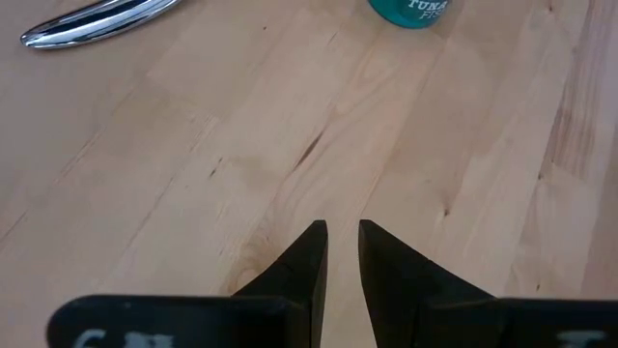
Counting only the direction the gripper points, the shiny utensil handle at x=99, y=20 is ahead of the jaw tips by 86 millimetres.
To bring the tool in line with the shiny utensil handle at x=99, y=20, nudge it left.
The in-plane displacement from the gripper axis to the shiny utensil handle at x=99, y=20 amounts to 123 millimetres to the left and 77 millimetres up.
